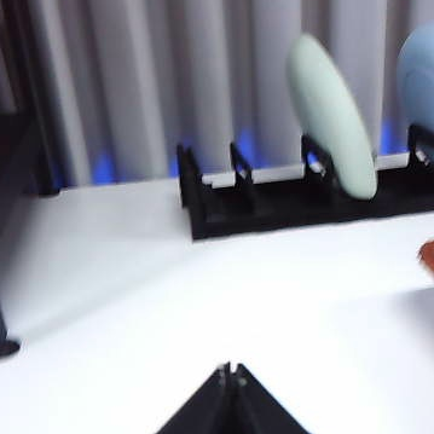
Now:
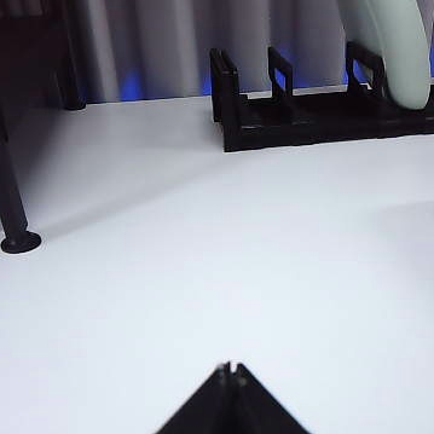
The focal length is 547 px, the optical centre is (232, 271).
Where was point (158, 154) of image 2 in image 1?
[130, 245]
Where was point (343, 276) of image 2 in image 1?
[301, 376]
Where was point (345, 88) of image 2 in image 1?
[302, 174]
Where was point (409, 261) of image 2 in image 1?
[359, 359]
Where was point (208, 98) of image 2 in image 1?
[176, 182]
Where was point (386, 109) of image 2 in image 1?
[339, 198]
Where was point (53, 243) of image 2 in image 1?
[32, 346]
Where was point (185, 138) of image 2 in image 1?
[155, 226]
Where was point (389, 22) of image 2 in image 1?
[336, 127]
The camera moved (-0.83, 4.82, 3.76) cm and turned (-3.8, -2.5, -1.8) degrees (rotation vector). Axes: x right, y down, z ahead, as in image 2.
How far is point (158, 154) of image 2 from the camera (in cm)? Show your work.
Same point in image 1: (130, 245)
Lens distortion: small
Corrected for the turn = (130, 245) rotated by (3.8, 2.5, 1.8) degrees = (155, 206)
Disparity in y = 206 - 154 = 52 px
Pixels from centre = 206 - 271 = -65 px
Depth = (focal length · move down - pixels from centre · move ahead) / disparity = (547 · 4.82 - (-65) · 3.76) / 52 = (2636.54 - (-244.4)) / 52 = 2880.94 / 52 = 55.4 cm
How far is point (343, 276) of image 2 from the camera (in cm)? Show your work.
Same point in image 1: (301, 376)
Lens distortion: small
Corrected for the turn = (301, 376) rotated by (3.8, 2.5, 1.8) degrees = (322, 342)
Disparity in y = 342 - 276 = 66 px
Pixels from centre = 342 - 271 = 71 px
Depth = (focal length · move down - pixels from centre · move ahead) / disparity = (547 · 4.82 - 71 · 3.76) / 66 = (2636.54 - 266.96) / 66 = 2369.58 / 66 = 35.9 cm
